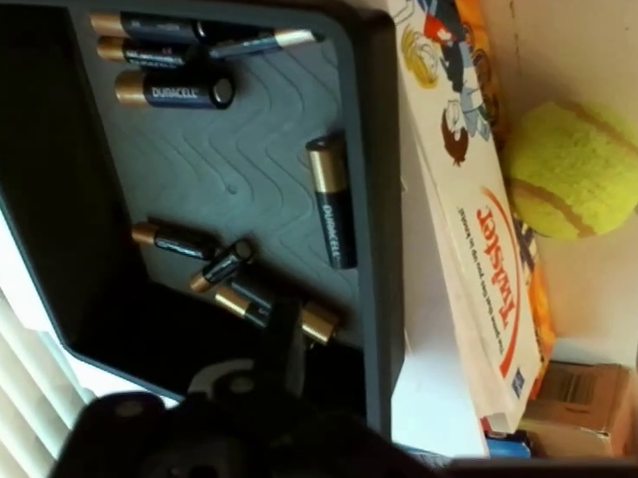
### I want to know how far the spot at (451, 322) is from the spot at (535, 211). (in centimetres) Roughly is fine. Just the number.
7

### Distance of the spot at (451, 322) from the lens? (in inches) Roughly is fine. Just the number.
9

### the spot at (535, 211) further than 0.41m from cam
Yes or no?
no

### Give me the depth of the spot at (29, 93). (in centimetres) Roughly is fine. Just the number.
25

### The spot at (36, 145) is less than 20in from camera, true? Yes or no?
yes

